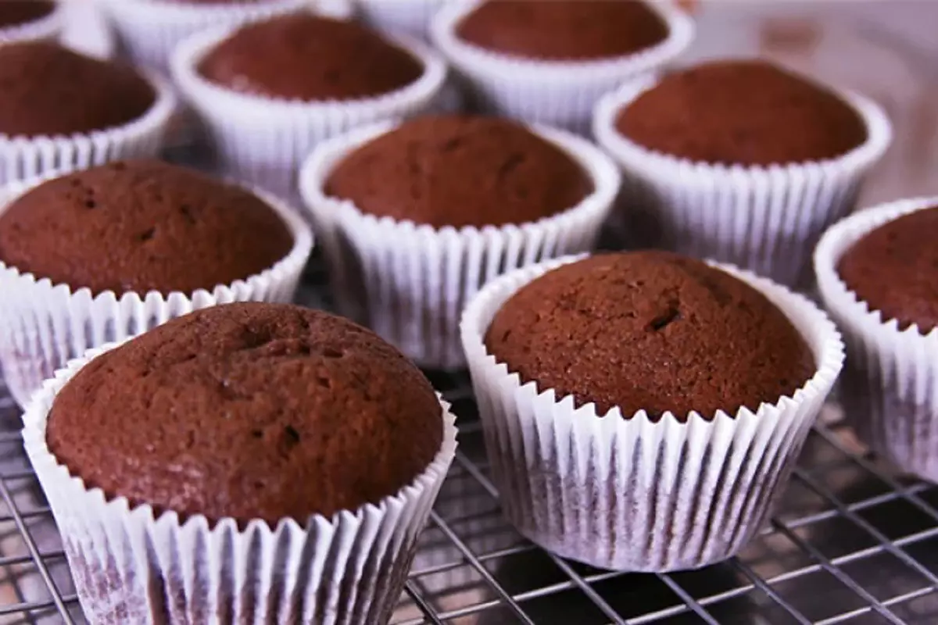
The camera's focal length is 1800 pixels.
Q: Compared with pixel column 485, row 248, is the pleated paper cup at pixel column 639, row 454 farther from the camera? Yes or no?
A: No.
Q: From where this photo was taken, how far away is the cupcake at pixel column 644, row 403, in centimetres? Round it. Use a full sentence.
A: Seen from the camera, the cupcake at pixel column 644, row 403 lies at a depth of 31 cm.
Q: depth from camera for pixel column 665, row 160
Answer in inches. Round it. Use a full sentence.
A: The estimated depth of pixel column 665, row 160 from the camera is 16 in.
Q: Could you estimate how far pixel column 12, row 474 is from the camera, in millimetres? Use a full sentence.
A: The camera sees pixel column 12, row 474 at a depth of 349 mm.
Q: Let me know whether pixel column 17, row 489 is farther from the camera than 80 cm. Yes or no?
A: No.
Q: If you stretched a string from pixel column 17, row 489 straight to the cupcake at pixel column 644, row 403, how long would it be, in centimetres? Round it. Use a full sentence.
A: Taking depth into account, pixel column 17, row 489 and the cupcake at pixel column 644, row 403 are 12 cm apart.
